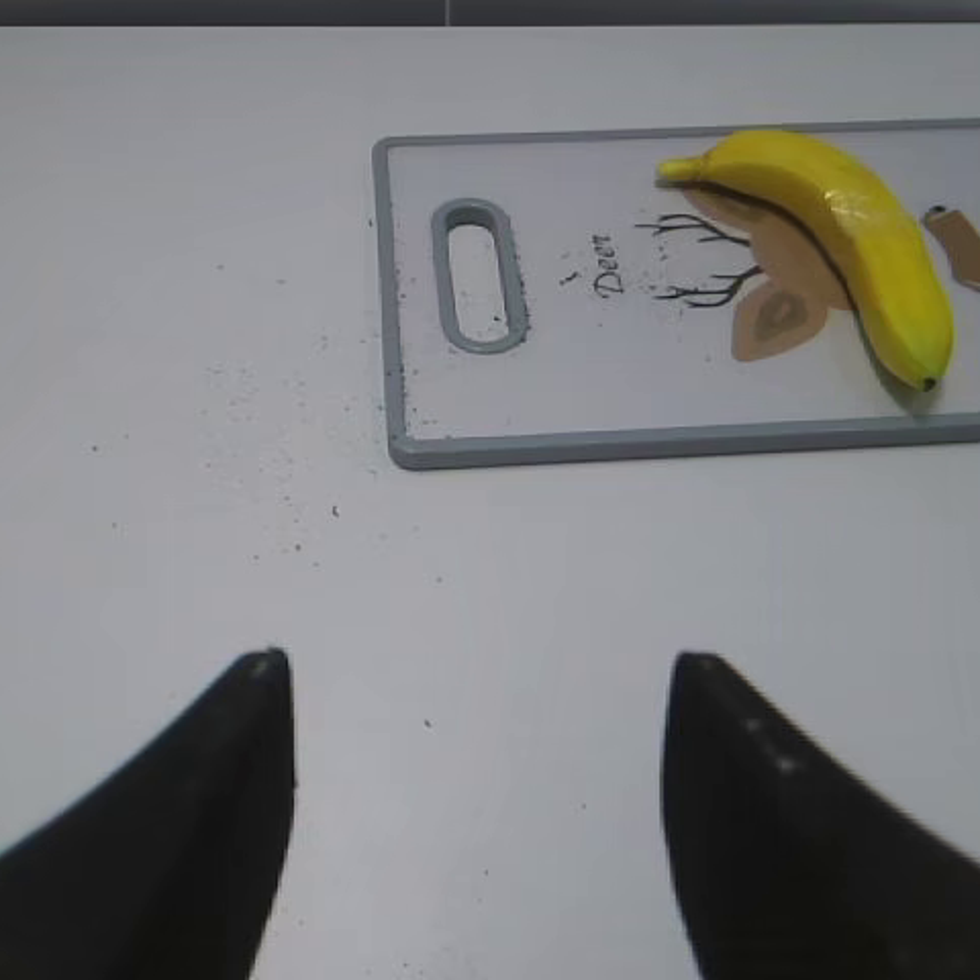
gripper-frame offset to the banana at (793, 172)? -> 15.7 cm right; 3.3 cm up; 40.9 cm forward
How far in front of the tool tip does the cutting board at (633, 317) sit along the gripper's pointing direction, ignoring sideways offset? -> Approximately 36.2 cm
can u tell if the cutting board at (633, 317) is left or right of gripper -> Right
